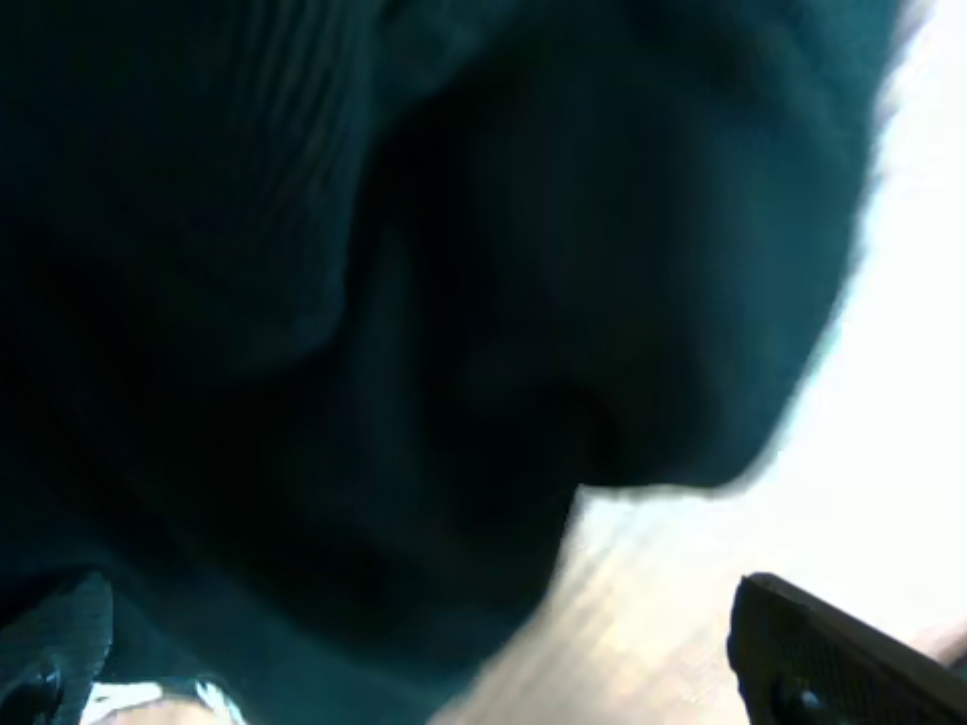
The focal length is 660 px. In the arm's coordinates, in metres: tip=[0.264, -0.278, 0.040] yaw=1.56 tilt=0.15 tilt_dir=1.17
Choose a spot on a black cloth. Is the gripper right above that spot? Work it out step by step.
Black cloth: at (434, 194)
Where the gripper would land: (390, 414)
Error right in the image: about 0.008 m
Error up in the image: about 0.046 m
Image right, in the arm's axes = (cos(yaw), sin(yaw)) = (cos(1.56), sin(1.56)) = (0.011, 1.000)
Image up, in the arm's axes = (-sin(yaw), cos(yaw)) = (-1.000, 0.011)
Move = error right * image right + error up * image up = 0.008 * (0.011, 1.000) + 0.046 * (-1.000, 0.011) = (-0.046, 0.009) m
Target = tip + move = (0.264, -0.278) + (-0.046, 0.009) = (0.218, -0.269) m
Distance to move = sqrt((-0.046)^2 + 0.009^2) = 0.047 m
Lined up (within 0.02 m)? 0.047 >= 0.02, so no
